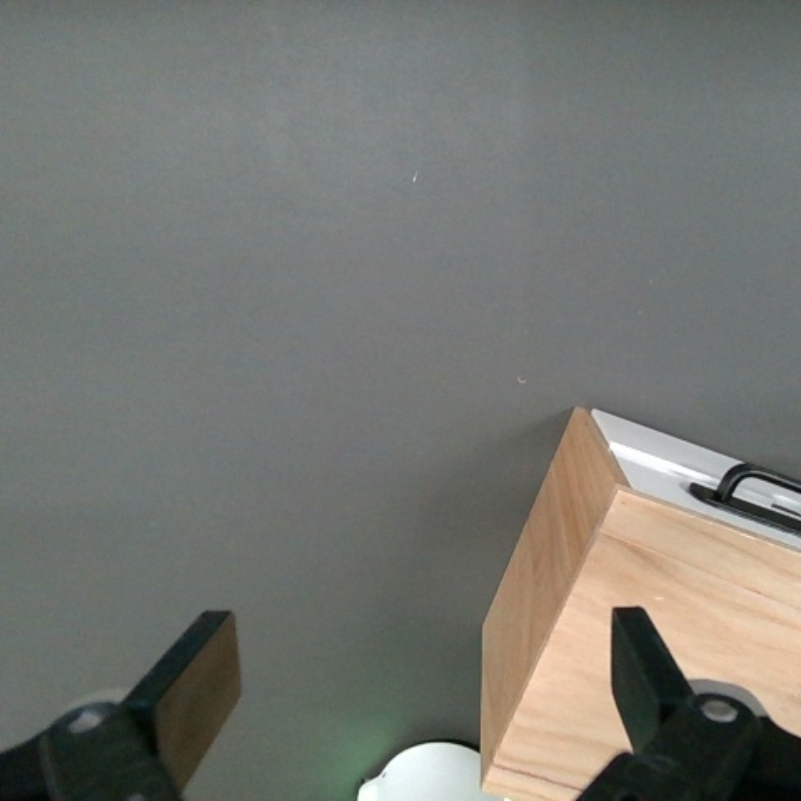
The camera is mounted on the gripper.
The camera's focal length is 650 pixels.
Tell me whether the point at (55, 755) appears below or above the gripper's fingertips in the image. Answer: Below
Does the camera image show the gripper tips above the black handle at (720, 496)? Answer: No
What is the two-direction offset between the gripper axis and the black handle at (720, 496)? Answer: 7.5 in to the right; 1.1 in down
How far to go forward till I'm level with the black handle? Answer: Approximately 11.8 in
